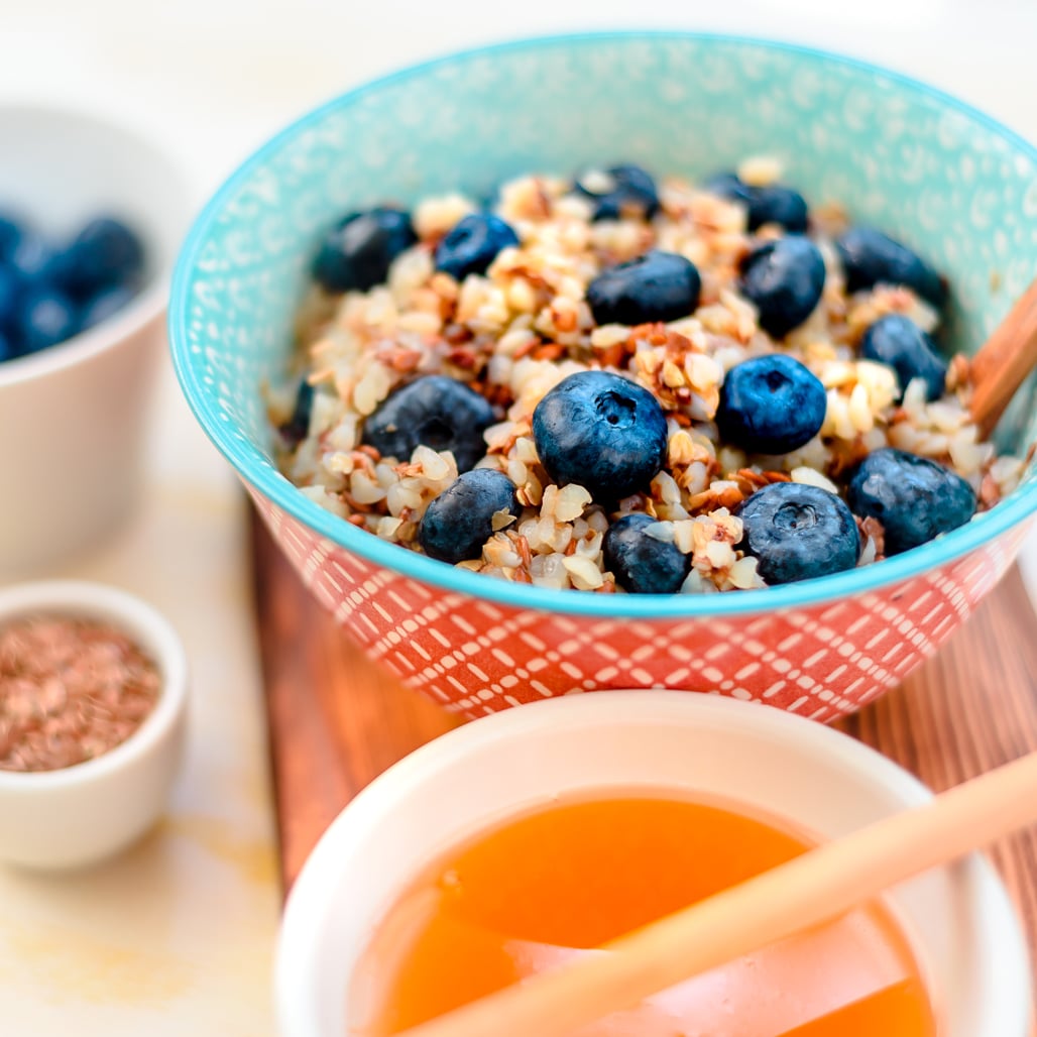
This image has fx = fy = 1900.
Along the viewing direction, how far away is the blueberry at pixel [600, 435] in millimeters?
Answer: 231 millimeters.
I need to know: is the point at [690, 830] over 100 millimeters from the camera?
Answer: Yes.
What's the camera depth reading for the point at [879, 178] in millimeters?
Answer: 293 millimeters.
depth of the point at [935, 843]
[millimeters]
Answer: 204 millimeters.
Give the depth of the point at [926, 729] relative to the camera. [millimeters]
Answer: 265 millimeters.
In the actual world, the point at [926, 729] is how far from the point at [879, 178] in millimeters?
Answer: 87 millimeters.
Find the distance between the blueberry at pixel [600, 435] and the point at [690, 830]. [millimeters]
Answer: 49 millimeters.
